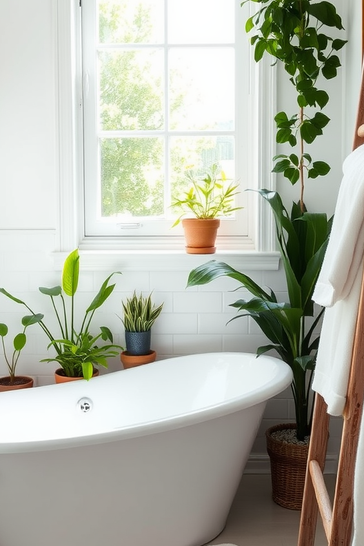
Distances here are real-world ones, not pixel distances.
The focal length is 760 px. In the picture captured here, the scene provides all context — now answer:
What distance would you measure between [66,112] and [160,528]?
5.98 ft

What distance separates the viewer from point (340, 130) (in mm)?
3421

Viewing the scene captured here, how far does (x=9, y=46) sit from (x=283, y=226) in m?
1.48

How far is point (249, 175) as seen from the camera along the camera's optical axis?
358 cm

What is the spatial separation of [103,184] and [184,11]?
882mm

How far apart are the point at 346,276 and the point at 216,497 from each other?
1164 millimetres

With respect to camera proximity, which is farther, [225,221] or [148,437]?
[225,221]

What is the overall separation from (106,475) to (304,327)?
1199mm

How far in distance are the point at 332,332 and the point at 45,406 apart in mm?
1366

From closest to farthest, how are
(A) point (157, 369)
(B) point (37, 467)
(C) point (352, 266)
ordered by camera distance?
(C) point (352, 266)
(B) point (37, 467)
(A) point (157, 369)

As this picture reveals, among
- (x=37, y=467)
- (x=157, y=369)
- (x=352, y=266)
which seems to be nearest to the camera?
(x=352, y=266)

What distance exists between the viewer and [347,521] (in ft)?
6.76

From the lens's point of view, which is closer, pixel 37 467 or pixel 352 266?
pixel 352 266

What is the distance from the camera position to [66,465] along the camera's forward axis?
2461 mm

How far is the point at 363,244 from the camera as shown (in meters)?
1.98

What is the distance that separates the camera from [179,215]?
11.8 ft

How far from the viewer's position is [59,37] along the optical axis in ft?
11.1

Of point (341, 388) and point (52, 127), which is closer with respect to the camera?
point (341, 388)

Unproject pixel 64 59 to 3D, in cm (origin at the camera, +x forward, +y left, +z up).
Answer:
(339, 52, 95)

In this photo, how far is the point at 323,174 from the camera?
3.10 meters

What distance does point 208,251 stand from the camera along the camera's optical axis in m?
3.42

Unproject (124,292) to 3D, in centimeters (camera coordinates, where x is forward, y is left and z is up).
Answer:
(349, 26, -9)

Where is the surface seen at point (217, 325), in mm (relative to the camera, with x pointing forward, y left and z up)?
(3492, -163, -240)
